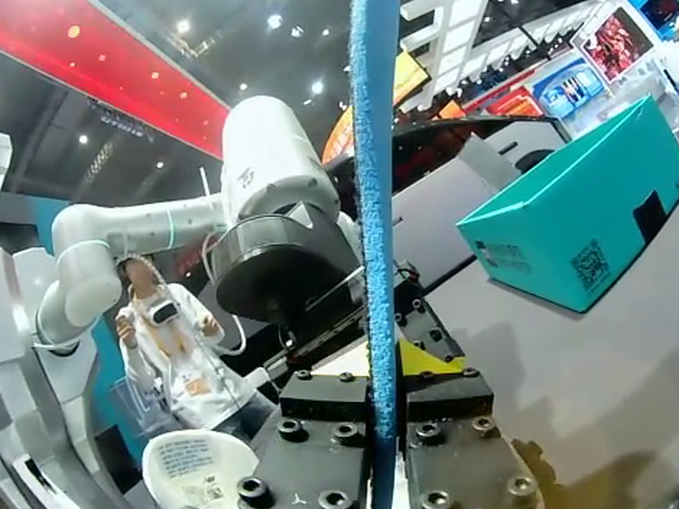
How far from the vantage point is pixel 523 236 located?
29.6 centimetres

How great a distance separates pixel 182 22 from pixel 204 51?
764 millimetres

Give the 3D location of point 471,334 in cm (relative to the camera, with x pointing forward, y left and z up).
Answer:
(42.3, -19.6, -12.5)

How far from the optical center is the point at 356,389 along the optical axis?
8.1cm

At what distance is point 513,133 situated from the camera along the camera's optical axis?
228.8cm

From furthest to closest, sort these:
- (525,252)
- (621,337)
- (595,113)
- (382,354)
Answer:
1. (595,113)
2. (525,252)
3. (621,337)
4. (382,354)

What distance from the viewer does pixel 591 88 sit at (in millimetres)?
4162

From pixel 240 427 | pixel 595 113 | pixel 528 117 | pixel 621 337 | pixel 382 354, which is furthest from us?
pixel 595 113

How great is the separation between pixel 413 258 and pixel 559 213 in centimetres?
230.9

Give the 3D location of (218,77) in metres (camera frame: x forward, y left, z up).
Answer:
(4.835, 2.439, 3.263)

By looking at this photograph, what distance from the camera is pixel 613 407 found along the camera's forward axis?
4.94 inches

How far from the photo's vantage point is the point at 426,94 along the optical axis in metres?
6.28

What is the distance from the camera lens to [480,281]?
638 millimetres

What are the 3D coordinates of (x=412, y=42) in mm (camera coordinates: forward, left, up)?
(5492, -1461, 4692)

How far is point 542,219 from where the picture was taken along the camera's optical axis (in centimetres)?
25.1

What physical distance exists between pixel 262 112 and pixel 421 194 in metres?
2.32

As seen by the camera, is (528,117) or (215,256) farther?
(528,117)

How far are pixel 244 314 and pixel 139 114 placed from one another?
612.2cm

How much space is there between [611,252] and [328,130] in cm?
676.2

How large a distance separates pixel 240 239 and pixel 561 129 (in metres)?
3.21

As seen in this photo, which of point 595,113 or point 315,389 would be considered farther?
point 595,113

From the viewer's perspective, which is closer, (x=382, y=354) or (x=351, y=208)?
(x=382, y=354)

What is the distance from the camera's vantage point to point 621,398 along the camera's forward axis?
0.12 m
